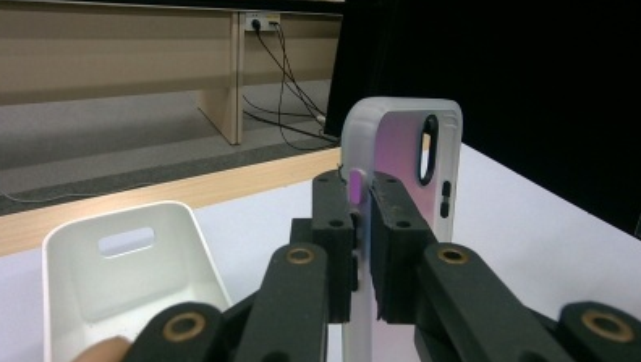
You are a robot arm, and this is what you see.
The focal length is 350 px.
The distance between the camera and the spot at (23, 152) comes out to 155.8 centimeters.
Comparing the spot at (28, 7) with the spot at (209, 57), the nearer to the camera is the spot at (28, 7).
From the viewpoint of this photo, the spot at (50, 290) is 21.3 centimeters away.
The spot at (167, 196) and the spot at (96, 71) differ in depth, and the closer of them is the spot at (167, 196).
